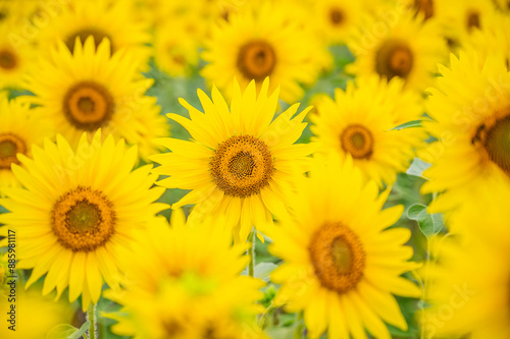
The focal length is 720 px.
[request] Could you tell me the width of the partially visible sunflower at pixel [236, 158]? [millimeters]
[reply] Roughly 166 mm
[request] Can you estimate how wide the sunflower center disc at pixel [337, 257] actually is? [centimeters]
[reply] Roughly 6.3 cm
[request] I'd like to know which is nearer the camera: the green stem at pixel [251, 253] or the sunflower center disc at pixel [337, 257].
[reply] The sunflower center disc
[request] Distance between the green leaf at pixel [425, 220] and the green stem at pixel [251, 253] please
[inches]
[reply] Roughly 7.1 in
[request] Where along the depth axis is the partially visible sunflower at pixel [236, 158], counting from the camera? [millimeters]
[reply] Roughly 740 mm
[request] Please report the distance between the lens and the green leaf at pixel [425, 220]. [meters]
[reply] Roughly 0.721 m
